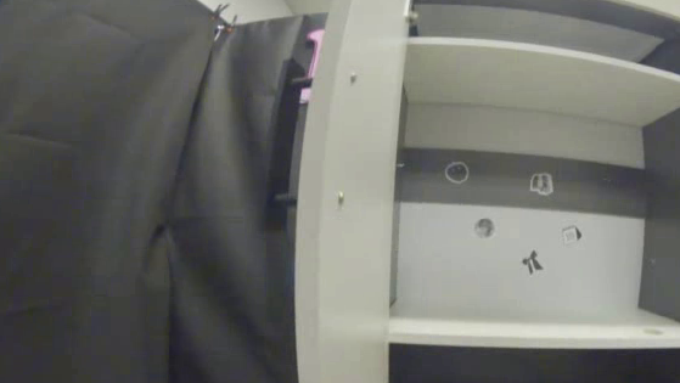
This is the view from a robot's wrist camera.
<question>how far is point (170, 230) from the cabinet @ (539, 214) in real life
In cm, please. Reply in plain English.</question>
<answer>From the cabinet @ (539, 214) to point (170, 230) it is 83.4 cm.</answer>
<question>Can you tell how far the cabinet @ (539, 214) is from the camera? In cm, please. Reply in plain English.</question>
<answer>By my estimate, the cabinet @ (539, 214) is 65.5 cm from the camera.</answer>
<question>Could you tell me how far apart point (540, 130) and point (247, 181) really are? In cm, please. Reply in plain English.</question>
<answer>As the crow flies, point (540, 130) to point (247, 181) is 64.5 cm.</answer>
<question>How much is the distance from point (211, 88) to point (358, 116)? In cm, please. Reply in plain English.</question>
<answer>A straight line from point (211, 88) to point (358, 116) would be 82.7 cm long.</answer>
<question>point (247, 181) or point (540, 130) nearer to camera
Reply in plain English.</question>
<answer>In this photo, of point (247, 181) and point (540, 130), the one closer to the camera is point (540, 130).</answer>
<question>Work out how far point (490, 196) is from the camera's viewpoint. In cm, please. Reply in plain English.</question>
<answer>From the viewpoint of this photo, point (490, 196) is 68.4 cm away.</answer>
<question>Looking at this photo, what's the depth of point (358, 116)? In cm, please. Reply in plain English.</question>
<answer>From where the picture was taken, point (358, 116) is about 27.9 cm away.</answer>
